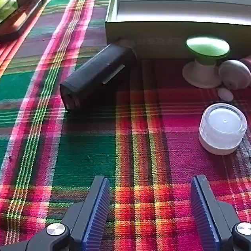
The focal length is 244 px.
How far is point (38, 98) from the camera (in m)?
0.174
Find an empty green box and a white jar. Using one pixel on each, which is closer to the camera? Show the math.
Empty green box: at (212, 30), depth ≈ 18.3 cm
White jar: at (223, 128), depth ≈ 13.2 cm
Comparison: 13.2 < 18.3
Closer to the camera: white jar
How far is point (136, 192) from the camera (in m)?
0.125
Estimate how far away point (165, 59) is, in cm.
20.4
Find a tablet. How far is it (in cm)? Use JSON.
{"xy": [11, 18], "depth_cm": 27.2}
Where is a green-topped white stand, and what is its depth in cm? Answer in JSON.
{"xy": [205, 59], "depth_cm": 16.8}
